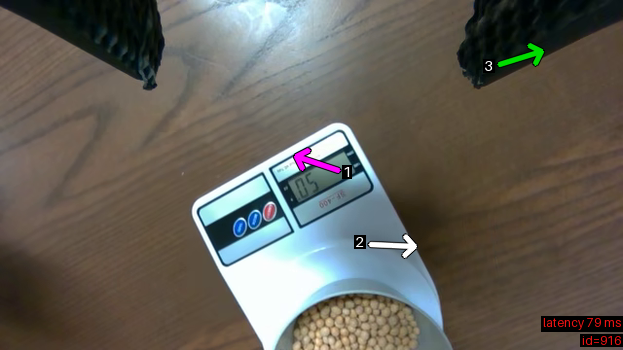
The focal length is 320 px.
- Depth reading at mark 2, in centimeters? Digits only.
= 24.8
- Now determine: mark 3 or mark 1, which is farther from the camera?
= mark 1
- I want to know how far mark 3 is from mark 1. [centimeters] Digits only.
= 19.8
